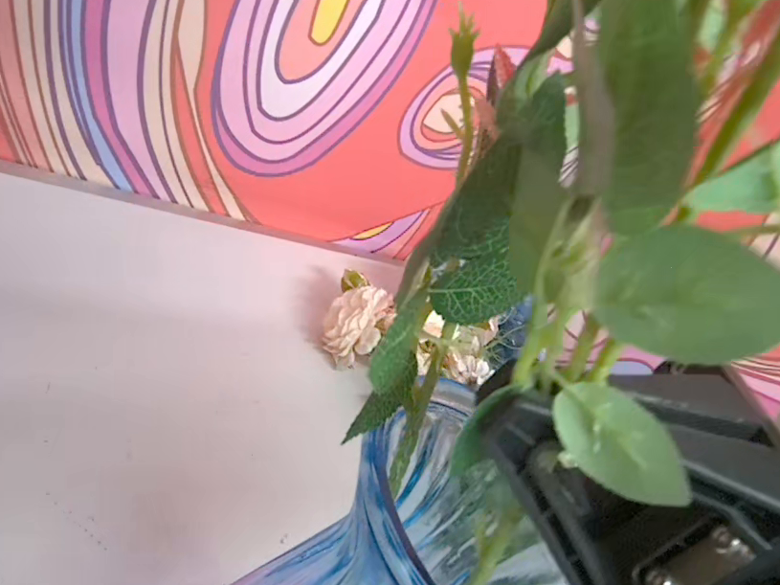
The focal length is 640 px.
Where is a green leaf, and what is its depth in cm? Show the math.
Pixel: (615, 439)
Endpoints: (596, 480), (651, 415)
Apparent size = √((651 - 596)² + (480 - 415)²) = 85 px
True size ≈ 1.9 cm
Depth = focal length × true size / apparent size = 640 × 1.9 / 85 = 14.3 cm
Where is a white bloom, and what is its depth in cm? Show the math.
Pixel: (360, 312)
Endpoints: (333, 361), (375, 286)
Apparent size = √((375 - 333)² + (361 - 286)²) = 86 px
True size ≈ 7.4 cm
Depth = focal length × true size / apparent size = 640 × 7.4 / 86 = 55.1 cm
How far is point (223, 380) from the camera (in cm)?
48.5
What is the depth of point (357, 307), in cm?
57.3
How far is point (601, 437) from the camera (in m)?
0.14
